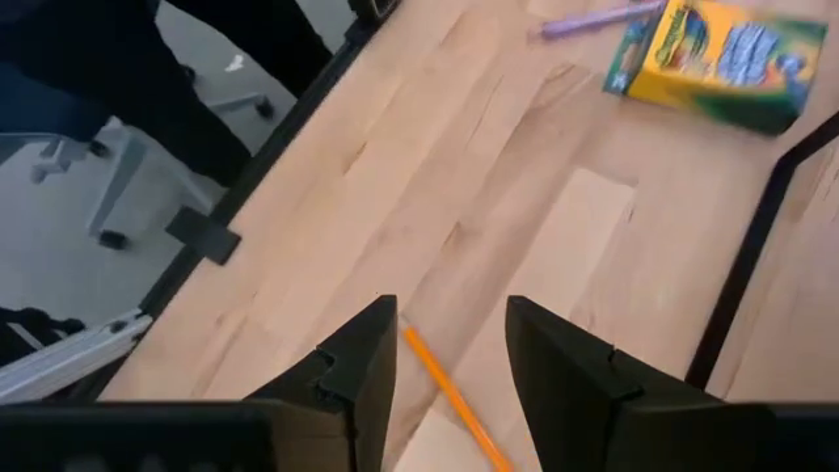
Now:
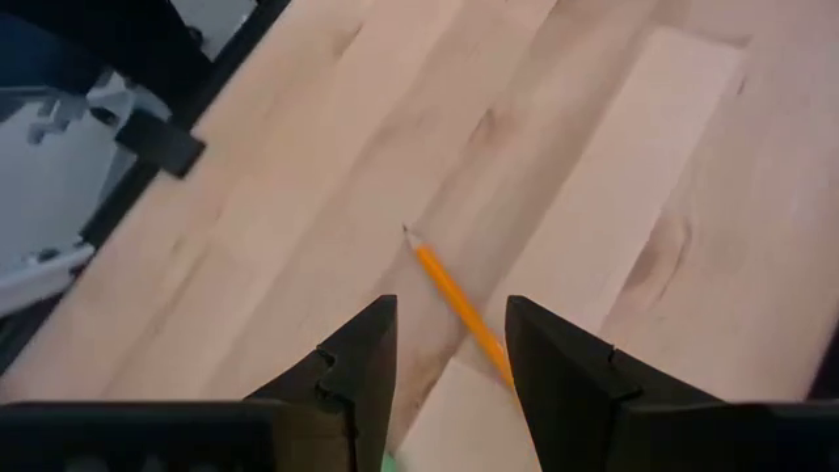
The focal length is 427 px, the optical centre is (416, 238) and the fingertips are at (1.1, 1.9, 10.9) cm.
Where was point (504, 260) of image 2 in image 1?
[466, 338]
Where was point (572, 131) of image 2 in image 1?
[516, 243]
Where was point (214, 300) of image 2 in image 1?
[251, 364]
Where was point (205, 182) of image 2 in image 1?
[241, 270]
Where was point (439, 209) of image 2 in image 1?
[421, 299]
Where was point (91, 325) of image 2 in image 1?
[152, 381]
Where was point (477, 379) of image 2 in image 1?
[450, 426]
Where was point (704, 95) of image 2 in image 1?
[607, 221]
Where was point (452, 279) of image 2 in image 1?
[430, 352]
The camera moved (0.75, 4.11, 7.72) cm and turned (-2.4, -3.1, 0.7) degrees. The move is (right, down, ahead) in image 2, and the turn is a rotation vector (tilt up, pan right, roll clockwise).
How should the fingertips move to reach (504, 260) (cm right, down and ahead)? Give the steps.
In image 1: (466, 338)
Lens distortion: small
With the camera's turn undone = (466, 338) rotated by (2.4, 3.1, -0.7) degrees = (490, 319)
Parallax in y = 319 - 260 = 59 px
Pixels from centre = 319 - 238 = 81 px
Depth = (focal length * move down - pixels from centre * move ahead) / parallax = (427 * 4.11 - 81 * 7.72) / 59 = (1754.97 - 625.32) / 59 = 1129.65 / 59 = 19.1 cm
Right of the camera = (x - centre x) * depth / focal length = (504 - 416) * 19.1 / 427 = 3.9 cm
Down from the camera = (y - centre y) * depth / focal length = (260 - 238) * 19.1 / 427 = 1.0 cm
Offset = (right, down, depth) - fingertips = (3.9, 1.0, 19.1) - (1.1, 1.9, 10.9) = (2.8, -0.9, 8.2) cm
Is that point where the fingertips would close? no
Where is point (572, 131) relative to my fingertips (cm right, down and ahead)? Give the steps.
In image 1: (516, 243)
Lens distortion: small
With the camera's turn undone = (516, 243) rotated by (2.4, 3.1, -0.7) degrees = (541, 224)
Parallax in y = 224 - 131 = 93 px
Pixels from centre = 224 - 238 = -14 px
Depth = (focal length * move down - pixels from centre * move ahead) / parallax = (427 * 4.11 - (-14) * 7.72) / 93 = (1754.97 - (-108.08)) / 93 = 1863.05 / 93 = 20.0 cm
Right of the camera = (x - centre x) * depth / focal length = (572 - 416) * 20.0 / 427 = 7.3 cm
Down from the camera = (y - centre y) * depth / focal length = (131 - 238) * 20.0 / 427 = -5.0 cm
Offset = (right, down, depth) - fingertips = (7.3, -5.0, 20.0) - (1.1, 1.9, 10.9) = (6.2, -6.9, 9.1) cm
Is that point where the fingertips would close? no
